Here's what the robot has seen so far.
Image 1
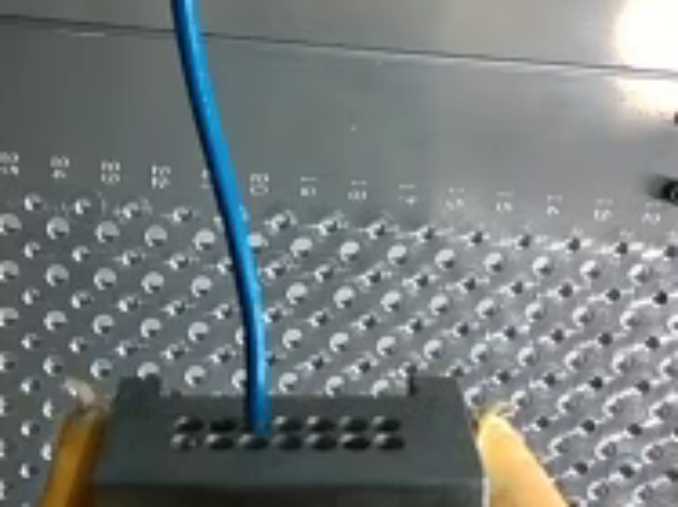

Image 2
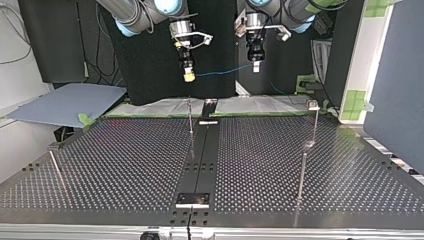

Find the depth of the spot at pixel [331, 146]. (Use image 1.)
17.2 inches
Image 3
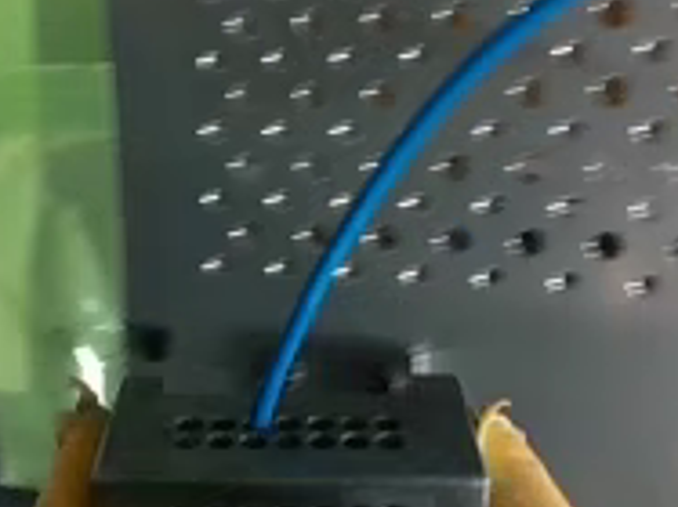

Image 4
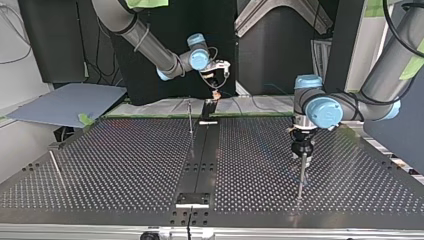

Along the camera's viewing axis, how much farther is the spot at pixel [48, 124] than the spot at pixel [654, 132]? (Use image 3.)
1.7 inches
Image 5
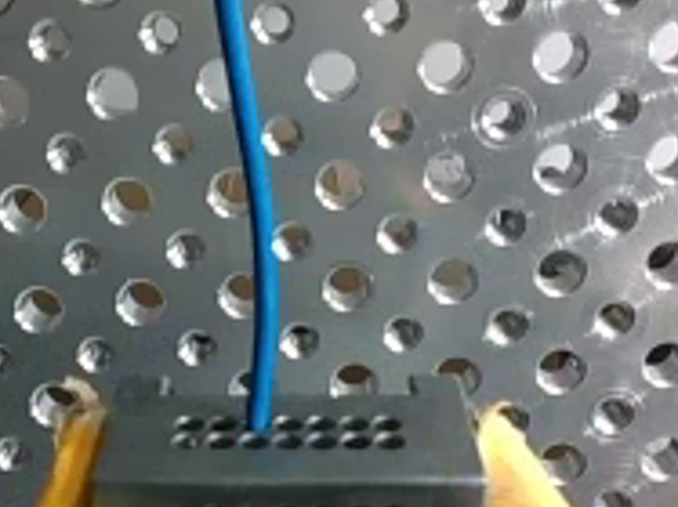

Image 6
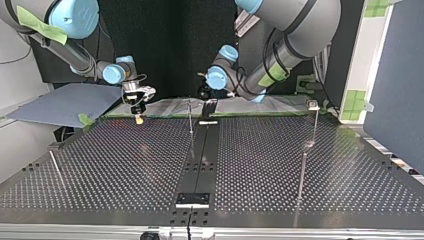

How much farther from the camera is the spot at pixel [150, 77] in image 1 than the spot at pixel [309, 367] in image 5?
8.4 inches
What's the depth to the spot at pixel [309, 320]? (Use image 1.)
18.0 inches
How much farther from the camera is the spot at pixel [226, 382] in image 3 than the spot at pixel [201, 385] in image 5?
4.3 inches
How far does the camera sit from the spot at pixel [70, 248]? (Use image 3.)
13.0 inches
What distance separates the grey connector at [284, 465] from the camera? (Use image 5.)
4.5 inches
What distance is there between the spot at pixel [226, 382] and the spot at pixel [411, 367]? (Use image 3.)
2.2 inches
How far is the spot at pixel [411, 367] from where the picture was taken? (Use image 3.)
12.0 inches
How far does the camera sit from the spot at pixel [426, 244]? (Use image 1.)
17.7 inches
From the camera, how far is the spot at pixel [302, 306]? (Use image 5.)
8.2 inches
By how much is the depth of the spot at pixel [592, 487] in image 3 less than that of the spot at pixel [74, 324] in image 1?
6.0 inches
